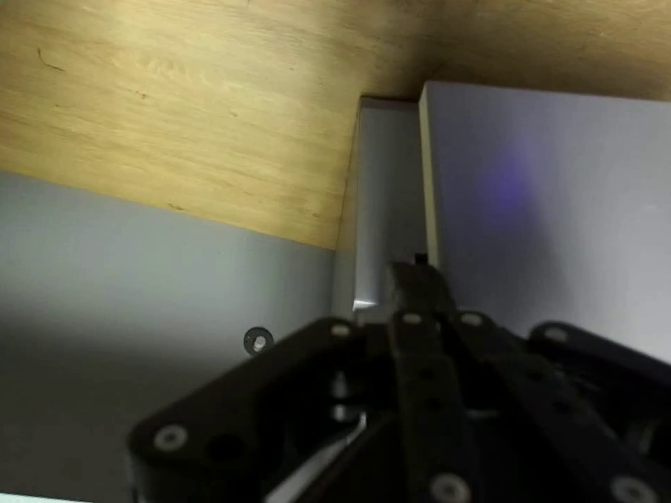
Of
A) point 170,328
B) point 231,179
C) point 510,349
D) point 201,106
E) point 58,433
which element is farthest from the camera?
point 170,328

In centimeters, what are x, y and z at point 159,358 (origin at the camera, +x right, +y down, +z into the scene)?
(-38.6, 23.4, 110.4)

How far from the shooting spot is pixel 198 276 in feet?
3.96

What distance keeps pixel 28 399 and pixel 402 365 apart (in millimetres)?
1114

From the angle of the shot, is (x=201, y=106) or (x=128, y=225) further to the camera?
(x=128, y=225)

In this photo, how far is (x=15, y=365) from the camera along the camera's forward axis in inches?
39.56

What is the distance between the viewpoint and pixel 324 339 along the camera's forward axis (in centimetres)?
11.6

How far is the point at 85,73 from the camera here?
0.66 m

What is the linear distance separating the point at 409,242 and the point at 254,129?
32.7cm

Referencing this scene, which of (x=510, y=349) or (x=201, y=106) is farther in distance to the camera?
(x=201, y=106)

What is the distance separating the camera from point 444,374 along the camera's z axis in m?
0.10

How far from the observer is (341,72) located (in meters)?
0.65

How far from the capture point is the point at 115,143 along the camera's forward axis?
0.77m

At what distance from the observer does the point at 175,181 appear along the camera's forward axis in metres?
0.84

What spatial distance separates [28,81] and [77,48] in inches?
4.13

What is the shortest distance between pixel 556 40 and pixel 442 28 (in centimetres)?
13.2

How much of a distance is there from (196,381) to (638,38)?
977 mm

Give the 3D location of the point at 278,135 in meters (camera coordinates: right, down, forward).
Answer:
(-0.083, -0.168, 0.741)

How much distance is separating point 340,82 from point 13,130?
1.651ft

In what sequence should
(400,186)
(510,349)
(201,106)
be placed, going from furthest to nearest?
(201,106), (400,186), (510,349)

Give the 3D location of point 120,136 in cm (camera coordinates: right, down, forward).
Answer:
(-32.4, -17.3, 75.6)

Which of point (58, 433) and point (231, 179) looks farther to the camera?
point (58, 433)

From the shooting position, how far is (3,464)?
91.8 centimetres
